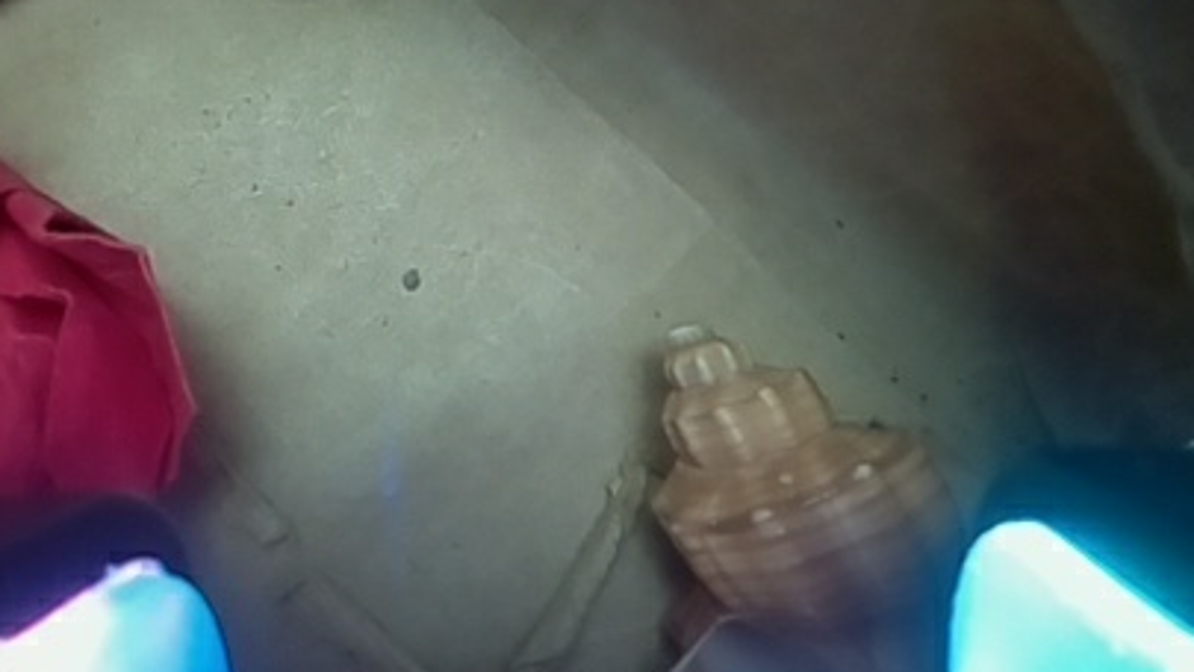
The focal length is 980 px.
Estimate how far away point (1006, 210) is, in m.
0.118
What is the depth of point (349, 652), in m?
0.113
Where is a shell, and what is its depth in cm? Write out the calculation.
Pixel: (791, 505)
Edge pixels: (671, 454), (924, 552)
Span in the image = sqrt((924 - 671)^2 + (552 - 454)^2) = 271 px
True span ≈ 2.7 cm
Distance from the camera = focal length * true span / span in the image = 980 * 2.7 / 271 = 9.8 cm
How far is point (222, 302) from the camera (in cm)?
11.7
